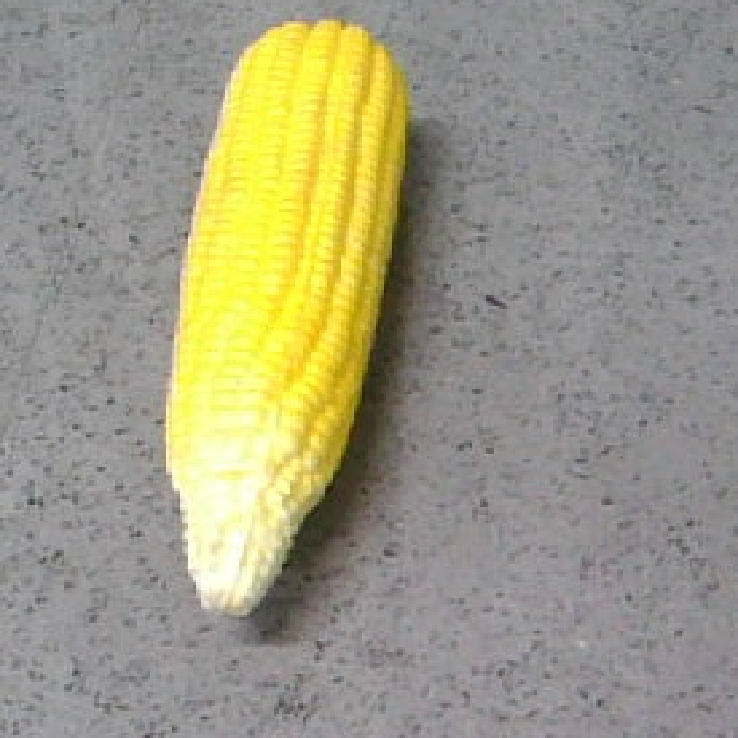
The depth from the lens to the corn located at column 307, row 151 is 333 mm.
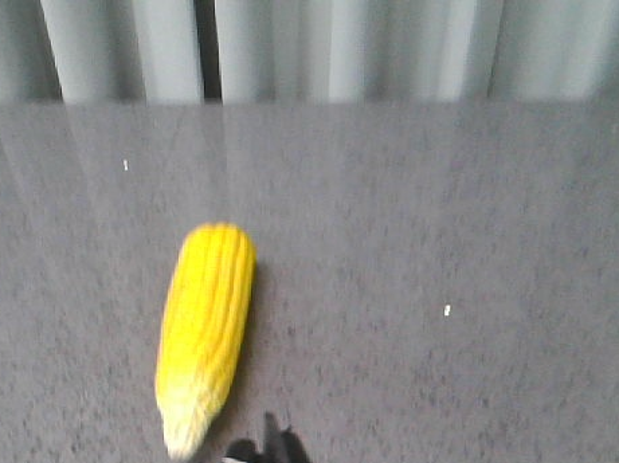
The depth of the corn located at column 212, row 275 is 408 mm.
